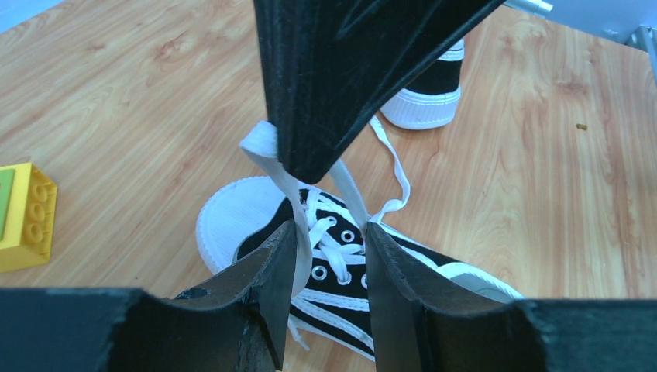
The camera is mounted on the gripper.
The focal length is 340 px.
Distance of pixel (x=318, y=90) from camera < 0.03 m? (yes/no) no
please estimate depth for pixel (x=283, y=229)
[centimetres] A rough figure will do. 13 cm
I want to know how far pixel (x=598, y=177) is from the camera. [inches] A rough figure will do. 13 in
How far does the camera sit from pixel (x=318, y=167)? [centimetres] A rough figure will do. 9 cm
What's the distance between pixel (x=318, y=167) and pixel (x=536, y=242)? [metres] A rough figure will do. 0.27 m
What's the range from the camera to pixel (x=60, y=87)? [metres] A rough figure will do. 0.31 m
